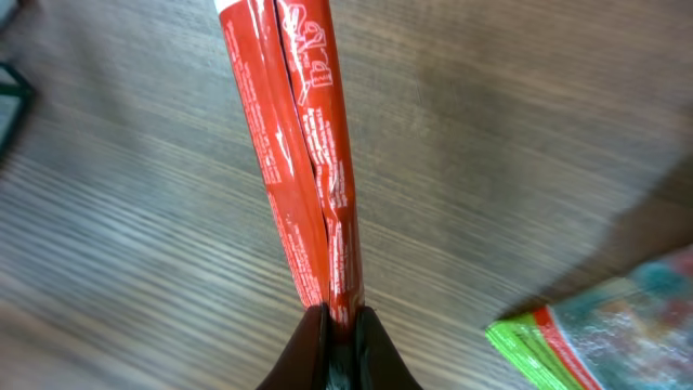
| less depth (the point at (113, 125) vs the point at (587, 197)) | point at (587, 197) |
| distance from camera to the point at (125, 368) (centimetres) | 24.8 |
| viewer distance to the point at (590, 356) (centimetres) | 16.0 |
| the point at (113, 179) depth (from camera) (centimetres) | 21.9 |
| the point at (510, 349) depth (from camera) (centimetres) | 18.1 |
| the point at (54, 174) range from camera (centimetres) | 22.8 |
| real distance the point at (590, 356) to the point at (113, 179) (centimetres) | 27.8 |
